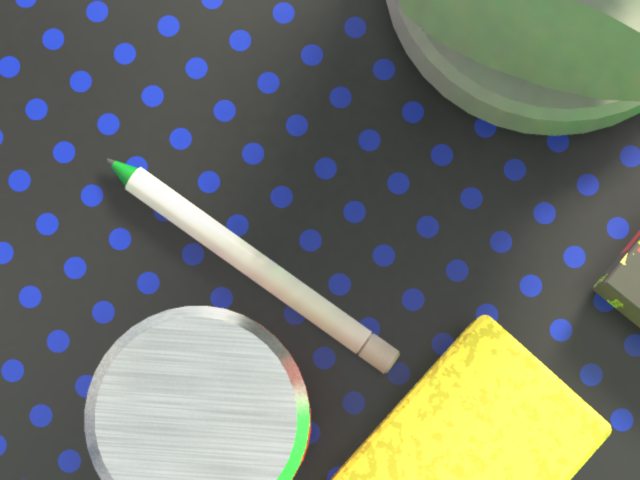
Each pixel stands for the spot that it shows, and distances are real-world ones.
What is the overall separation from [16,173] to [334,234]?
0.435ft

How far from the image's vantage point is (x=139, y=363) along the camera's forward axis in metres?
0.474

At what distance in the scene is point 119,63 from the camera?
600 millimetres

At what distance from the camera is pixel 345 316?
22.72 inches

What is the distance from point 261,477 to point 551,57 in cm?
18.3

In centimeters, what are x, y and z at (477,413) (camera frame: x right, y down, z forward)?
(5.9, 6.5, 54.4)

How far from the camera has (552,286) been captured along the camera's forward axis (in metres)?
0.588

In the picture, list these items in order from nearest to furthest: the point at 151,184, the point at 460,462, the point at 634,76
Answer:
the point at 634,76, the point at 460,462, the point at 151,184

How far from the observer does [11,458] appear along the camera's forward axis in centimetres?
57.8

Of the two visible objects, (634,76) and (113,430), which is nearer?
(113,430)

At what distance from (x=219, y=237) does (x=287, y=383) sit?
12.0cm

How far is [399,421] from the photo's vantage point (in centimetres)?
54.3

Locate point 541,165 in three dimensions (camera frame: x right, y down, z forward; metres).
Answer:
(0.091, -0.031, 0.595)

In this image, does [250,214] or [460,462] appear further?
[250,214]

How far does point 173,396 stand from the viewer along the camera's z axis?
472mm

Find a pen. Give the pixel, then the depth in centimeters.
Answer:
[256,266], 57.8 centimeters

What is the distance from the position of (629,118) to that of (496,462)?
15.7 cm

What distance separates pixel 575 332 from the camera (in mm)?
586
